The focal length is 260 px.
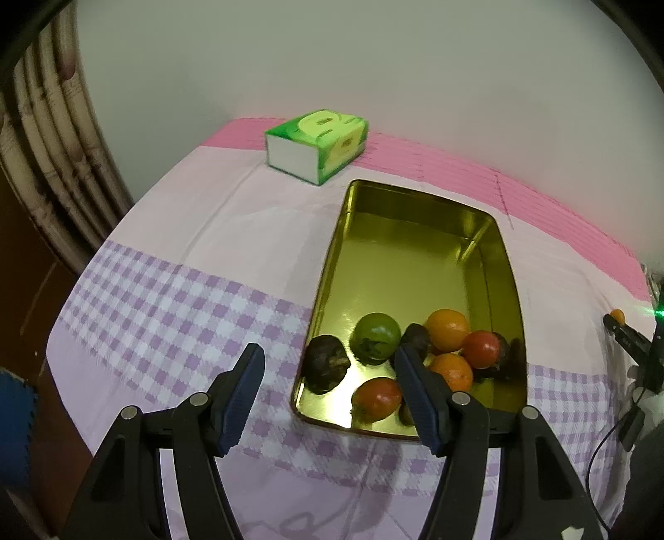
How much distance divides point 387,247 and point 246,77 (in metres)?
0.472

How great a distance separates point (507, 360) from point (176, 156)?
2.881ft

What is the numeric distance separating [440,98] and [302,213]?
342mm

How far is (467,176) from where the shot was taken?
1.239 feet

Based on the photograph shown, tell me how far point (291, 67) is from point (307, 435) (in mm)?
565

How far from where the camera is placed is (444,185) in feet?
1.166

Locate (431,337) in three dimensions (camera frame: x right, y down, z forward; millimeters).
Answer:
(84, 47, 200)

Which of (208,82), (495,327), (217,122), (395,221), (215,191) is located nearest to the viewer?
(495,327)

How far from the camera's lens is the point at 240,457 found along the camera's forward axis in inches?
6.08

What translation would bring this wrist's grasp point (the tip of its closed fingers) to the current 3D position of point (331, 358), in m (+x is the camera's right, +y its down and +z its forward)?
(0.001, 0.017, 0.039)

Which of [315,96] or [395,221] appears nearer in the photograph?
[395,221]

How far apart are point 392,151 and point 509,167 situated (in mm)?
256

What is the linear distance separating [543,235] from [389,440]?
0.400 m

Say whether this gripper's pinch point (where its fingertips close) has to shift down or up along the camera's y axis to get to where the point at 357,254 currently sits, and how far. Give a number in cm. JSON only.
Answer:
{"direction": "up", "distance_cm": 6.3}

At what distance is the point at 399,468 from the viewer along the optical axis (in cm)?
15.5

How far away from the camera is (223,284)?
234 mm

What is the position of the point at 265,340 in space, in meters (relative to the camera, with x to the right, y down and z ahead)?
(-0.055, 0.050, 0.210)

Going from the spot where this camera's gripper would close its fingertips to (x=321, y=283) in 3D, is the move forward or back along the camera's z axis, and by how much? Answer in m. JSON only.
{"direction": "forward", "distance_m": 0.054}

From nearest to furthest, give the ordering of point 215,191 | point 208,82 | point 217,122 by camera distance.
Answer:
1. point 215,191
2. point 208,82
3. point 217,122

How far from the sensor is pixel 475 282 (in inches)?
10.01

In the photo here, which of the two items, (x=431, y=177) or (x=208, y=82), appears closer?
(x=431, y=177)

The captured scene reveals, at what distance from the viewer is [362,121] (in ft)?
1.102

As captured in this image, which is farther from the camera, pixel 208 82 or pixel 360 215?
pixel 208 82

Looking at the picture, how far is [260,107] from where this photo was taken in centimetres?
44.8

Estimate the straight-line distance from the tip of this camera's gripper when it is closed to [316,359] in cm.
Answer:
4.0

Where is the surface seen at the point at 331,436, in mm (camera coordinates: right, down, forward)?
(1, 117, 170)

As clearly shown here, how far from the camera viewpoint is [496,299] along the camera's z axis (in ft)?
0.742
